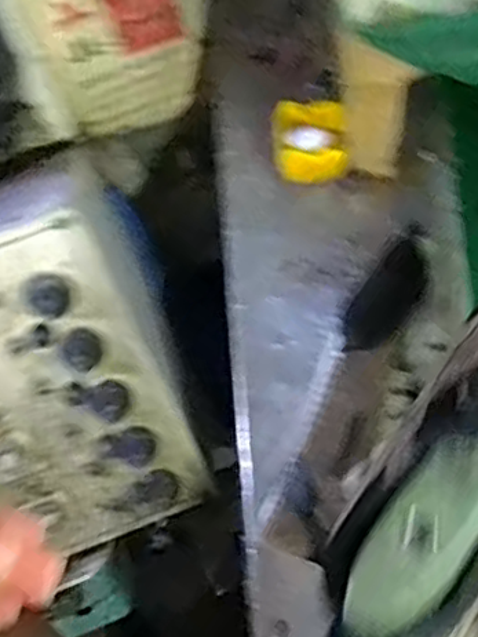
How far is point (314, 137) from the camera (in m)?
0.715
